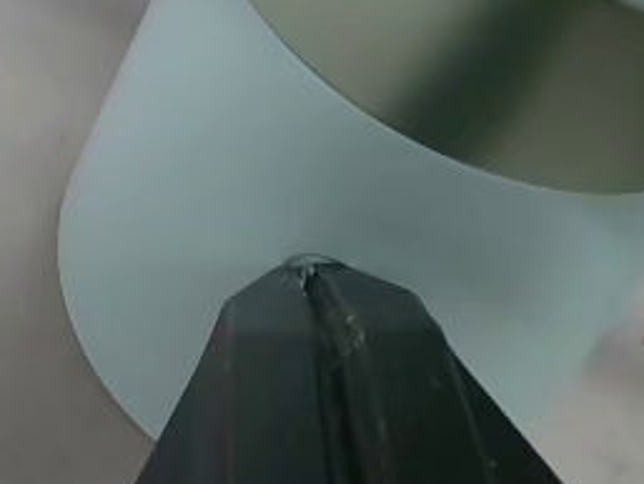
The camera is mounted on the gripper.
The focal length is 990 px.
distance camera the spot at (236,43)
Tell me briefly. Answer: The camera is 9.9 cm from the spot at (236,43).
Which object has the greater depth, the spot at (76,294) or the spot at (472,146)? Tell me briefly. Answer: That would be the spot at (76,294).
Work out how far the spot at (76,294) is from the spot at (367,26). Tell me briefly. Answer: Looks like 6.5 cm.
What's the depth of the spot at (367,440) in this frame? Tell me briefly. Answer: That's 6.7 cm.
Camera distance of the spot at (359,422)? Tell me briefly. Answer: The camera is 6.9 cm from the spot at (359,422).
Let me know the depth of the spot at (367,26). Tell me briefly. Answer: About 8.8 cm.
